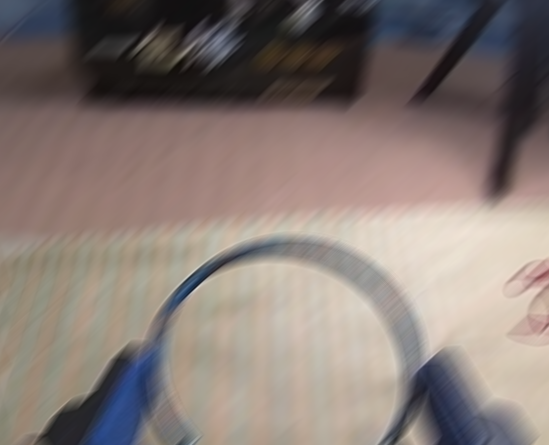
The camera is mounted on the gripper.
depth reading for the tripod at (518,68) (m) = 0.299
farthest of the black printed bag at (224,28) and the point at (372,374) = black printed bag at (224,28)
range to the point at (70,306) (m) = 0.239
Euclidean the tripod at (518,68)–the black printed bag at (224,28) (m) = 0.216
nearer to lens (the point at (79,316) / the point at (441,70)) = point at (79,316)
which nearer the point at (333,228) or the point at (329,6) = point at (333,228)
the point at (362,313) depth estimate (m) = 0.247
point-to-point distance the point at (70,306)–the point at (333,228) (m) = 0.155
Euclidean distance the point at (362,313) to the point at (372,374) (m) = 0.035
